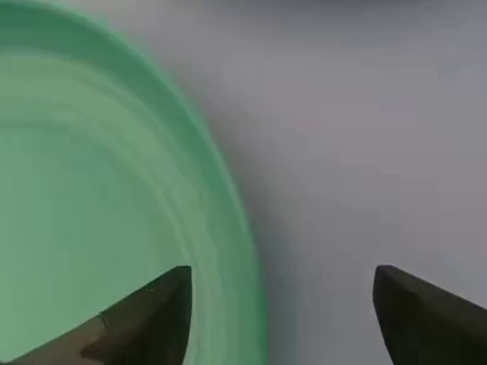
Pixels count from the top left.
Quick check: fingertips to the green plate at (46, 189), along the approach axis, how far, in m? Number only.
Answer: 0.073
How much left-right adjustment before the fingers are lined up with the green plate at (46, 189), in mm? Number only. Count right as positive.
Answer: -101
